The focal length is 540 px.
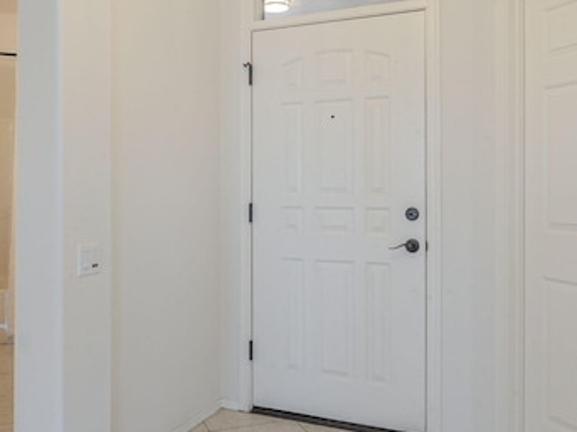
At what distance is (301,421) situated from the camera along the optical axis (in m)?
2.91

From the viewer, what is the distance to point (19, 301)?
1912 mm

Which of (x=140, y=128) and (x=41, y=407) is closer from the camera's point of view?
(x=41, y=407)

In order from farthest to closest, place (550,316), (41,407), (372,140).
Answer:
(372,140), (550,316), (41,407)

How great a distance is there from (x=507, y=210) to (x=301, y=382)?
54.0 inches

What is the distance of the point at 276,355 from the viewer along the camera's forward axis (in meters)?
2.97

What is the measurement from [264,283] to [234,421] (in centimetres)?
74

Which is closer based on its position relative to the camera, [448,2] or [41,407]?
[41,407]

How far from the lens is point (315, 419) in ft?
9.52

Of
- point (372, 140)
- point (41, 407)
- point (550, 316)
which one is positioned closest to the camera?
point (41, 407)

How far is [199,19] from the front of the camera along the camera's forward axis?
2821 mm

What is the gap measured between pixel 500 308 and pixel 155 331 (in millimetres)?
1548

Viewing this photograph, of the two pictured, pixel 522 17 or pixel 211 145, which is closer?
pixel 522 17

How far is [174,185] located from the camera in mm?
2639

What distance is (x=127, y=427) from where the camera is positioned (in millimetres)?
2323

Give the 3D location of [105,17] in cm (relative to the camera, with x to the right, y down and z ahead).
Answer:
(-72, -77, 205)

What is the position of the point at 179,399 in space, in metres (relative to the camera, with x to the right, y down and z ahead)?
(-0.55, 0.91, 2.69)

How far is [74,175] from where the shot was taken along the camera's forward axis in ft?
6.28

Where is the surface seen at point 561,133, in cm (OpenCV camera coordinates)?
(108, -33, 223)

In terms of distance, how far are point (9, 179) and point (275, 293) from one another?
354 centimetres

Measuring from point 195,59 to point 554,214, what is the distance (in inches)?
72.4

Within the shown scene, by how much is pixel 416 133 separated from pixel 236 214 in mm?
1053

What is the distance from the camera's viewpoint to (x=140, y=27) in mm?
2374
